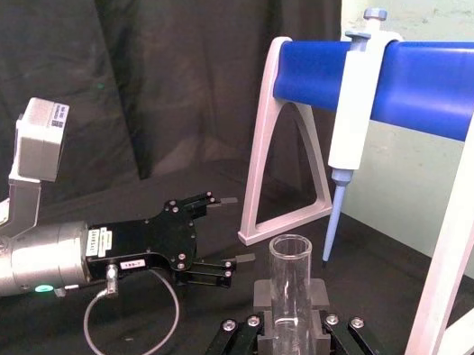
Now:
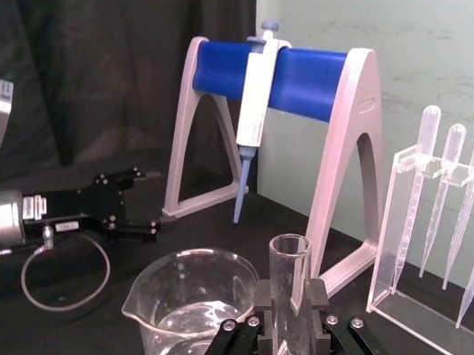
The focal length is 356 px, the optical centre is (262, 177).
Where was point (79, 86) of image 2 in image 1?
[157, 98]
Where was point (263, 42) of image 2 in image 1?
[367, 36]
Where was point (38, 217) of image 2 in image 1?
[102, 254]
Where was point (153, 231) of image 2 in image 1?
[228, 273]
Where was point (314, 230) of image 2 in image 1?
[436, 286]
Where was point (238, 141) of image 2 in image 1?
[331, 163]
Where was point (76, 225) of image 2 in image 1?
[142, 263]
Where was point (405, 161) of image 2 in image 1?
out of view
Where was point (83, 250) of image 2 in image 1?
[153, 282]
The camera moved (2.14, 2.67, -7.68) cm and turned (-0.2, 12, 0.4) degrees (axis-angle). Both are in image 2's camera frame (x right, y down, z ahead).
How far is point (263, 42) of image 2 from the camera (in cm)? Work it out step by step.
Match in image 1: (367, 36)
Lens distortion: small
Corrected for the turn = (367, 36) rotated by (0.2, -12, -0.4) degrees = (289, 39)
Parallax in x = 289 - 263 = 26 px
Pixels from centre = 289 - 262 = 27 px
Depth = (focal length * move right - pixels from centre * move ahead) / parallax = (356 * 2.14 - 27 * (-7.68)) / 26 = (761.84 - (-207.36)) / 26 = 969.2 / 26 = 37.3 cm
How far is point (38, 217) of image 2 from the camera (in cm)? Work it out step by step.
Match in image 1: (102, 254)
Lens distortion: small
Corrected for the turn = (102, 254) rotated by (0.2, -12, -0.4) degrees = (2, 264)
Parallax in y = 264 - 217 = 47 px
Pixels from centre = 264 - 177 = 87 px
Depth = (focal length * move down - pixels from centre * move ahead) / parallax = (356 * 2.67 - 87 * (-7.68)) / 47 = (950.52 - (-668.16)) / 47 = 1618.68 / 47 = 34.4 cm
